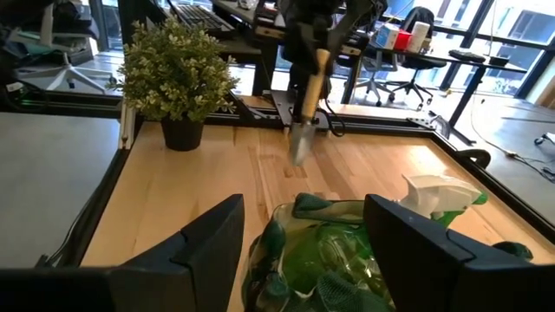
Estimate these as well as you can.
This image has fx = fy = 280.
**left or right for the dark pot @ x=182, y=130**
left

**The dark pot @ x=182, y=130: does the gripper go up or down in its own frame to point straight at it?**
down

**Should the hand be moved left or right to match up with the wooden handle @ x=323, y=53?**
right

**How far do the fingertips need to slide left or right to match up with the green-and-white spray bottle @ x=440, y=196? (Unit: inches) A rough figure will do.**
right: 4 in

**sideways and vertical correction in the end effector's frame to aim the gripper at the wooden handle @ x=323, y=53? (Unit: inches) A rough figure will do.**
right: 2 in; up: 2 in

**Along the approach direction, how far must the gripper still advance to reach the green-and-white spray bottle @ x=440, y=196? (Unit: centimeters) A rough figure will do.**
10 cm

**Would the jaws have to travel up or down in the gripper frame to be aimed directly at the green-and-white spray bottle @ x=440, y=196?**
down

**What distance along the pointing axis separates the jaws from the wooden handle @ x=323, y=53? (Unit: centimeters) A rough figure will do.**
30 cm

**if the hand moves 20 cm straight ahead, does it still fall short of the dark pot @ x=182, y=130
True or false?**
true

